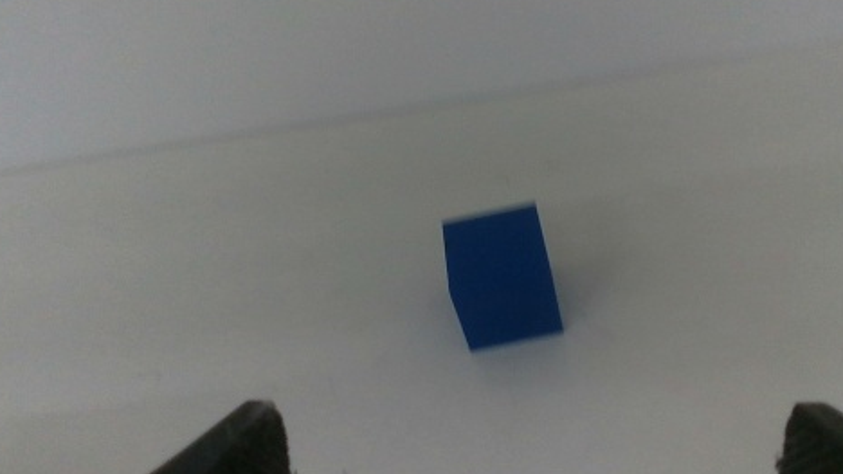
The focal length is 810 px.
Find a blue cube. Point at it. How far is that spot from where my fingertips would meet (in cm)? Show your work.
Where the fingertips would meet: pixel (530, 463), depth: about 11.9 cm
Blue cube: pixel (501, 278), depth: about 38.3 cm
Ahead = object depth - fingertip depth = 38.3 - 11.9 = 26.4 cm
Right of the fingertips: about 0.3 cm
Down from the fingertips: about -1.6 cm
Total distance = sqrt(ahead^2 + right^2 + down^2) = sqrt(26.4^2 + 0.3^2 + (-1.6)^2) = 26.5 cm
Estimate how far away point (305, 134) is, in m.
0.60
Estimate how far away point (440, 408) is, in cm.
40.1
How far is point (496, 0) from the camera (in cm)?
54.1
